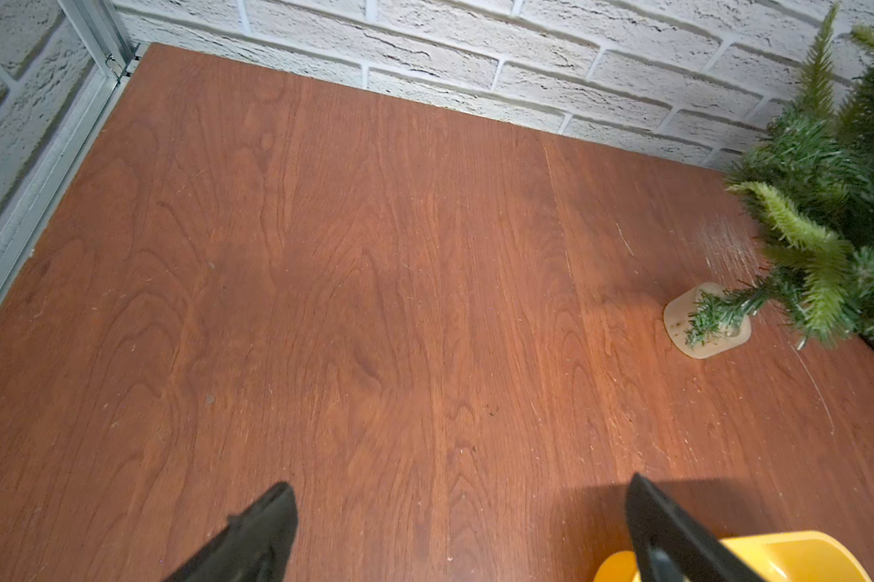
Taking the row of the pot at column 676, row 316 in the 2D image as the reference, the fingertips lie below it.
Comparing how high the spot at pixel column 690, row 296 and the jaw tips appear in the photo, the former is higher.
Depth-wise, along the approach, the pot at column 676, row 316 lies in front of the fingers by 29.2 centimetres.
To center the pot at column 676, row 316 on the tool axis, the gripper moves 25.8 centimetres to the right and 11.4 centimetres down.
